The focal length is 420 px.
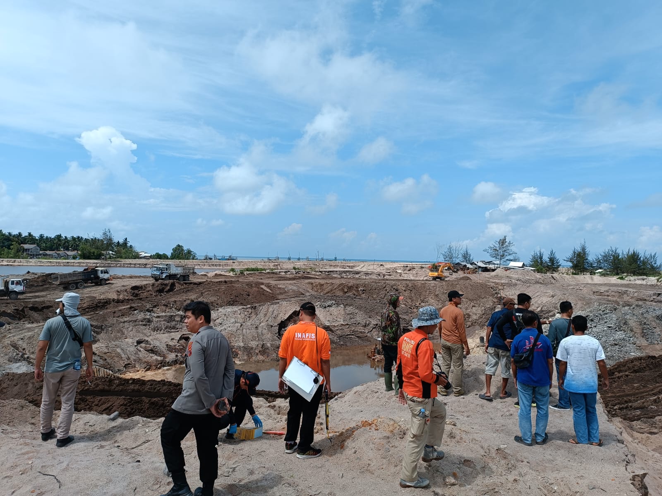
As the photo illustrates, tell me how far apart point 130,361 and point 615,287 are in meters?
32.9

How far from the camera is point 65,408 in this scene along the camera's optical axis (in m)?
5.62

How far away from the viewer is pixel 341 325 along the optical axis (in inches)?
834

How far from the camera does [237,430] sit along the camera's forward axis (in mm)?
5727

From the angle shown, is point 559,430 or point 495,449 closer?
point 495,449

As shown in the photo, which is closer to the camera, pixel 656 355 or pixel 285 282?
pixel 656 355

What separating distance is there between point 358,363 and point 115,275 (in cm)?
3407

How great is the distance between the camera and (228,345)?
417cm

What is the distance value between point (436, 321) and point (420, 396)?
32.2 inches

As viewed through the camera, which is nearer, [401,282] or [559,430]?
[559,430]

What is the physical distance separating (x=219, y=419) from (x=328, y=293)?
25.6 meters

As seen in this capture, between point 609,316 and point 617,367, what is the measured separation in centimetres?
681

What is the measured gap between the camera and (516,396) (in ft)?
26.5

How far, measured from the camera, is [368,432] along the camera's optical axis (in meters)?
5.45

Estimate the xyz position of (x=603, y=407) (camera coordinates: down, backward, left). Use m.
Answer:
(2.98, -7.80, -5.08)

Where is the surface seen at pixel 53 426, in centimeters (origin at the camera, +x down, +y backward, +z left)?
(266, -622, 412)

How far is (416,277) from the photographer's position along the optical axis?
45.4 meters

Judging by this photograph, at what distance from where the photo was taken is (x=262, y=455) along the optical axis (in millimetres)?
5125

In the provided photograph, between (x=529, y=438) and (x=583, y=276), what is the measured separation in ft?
140

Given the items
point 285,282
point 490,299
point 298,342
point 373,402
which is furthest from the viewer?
point 285,282

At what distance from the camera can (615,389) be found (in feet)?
35.3

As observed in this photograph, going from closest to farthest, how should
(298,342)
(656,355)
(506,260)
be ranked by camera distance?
(298,342)
(656,355)
(506,260)

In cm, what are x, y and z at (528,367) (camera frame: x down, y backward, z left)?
(164, -575, -272)
